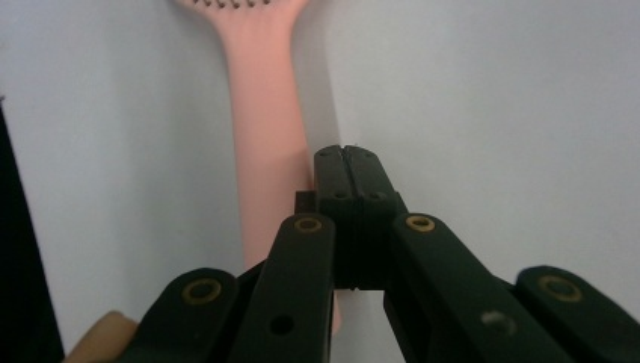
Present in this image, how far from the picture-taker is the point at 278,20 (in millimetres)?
114

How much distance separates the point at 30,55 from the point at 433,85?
156 millimetres

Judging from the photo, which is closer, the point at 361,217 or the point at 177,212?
the point at 361,217

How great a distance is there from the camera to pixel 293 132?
0.345ft

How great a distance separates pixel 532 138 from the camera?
0.395 feet

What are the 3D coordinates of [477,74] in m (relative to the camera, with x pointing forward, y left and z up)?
(0.121, -0.059, 0.039)

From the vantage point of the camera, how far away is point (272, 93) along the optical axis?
11.1 cm

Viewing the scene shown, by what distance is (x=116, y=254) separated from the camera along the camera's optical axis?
0.130 metres

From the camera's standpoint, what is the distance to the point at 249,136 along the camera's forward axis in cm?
11.6

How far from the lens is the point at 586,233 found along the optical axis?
120 mm

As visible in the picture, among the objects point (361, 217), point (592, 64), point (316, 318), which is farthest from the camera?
point (592, 64)

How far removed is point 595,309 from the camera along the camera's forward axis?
54 mm

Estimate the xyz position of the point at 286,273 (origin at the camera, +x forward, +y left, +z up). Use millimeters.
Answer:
(61, 6, -17)

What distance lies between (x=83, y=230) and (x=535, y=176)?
0.576 feet

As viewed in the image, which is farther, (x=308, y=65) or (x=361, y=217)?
(x=308, y=65)

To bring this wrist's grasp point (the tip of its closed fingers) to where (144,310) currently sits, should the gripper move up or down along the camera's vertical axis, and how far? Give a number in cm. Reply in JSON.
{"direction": "down", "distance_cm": 4.5}

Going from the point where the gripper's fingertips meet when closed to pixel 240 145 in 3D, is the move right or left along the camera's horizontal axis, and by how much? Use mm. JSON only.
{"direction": "left", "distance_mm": 37}

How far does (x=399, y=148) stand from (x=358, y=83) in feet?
0.094

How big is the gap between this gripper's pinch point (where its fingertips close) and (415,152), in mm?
34

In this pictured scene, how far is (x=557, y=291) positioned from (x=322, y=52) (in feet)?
0.337

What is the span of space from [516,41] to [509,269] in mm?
85

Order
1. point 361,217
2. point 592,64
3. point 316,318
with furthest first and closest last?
point 592,64, point 361,217, point 316,318

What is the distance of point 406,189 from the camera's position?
0.405 ft

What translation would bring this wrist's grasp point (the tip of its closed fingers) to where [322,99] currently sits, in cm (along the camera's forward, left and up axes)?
(1.1, 0.8, 3.7)

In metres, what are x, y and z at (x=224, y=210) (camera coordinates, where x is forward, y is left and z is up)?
(0.129, 0.037, -0.012)

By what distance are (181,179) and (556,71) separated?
14.7 cm
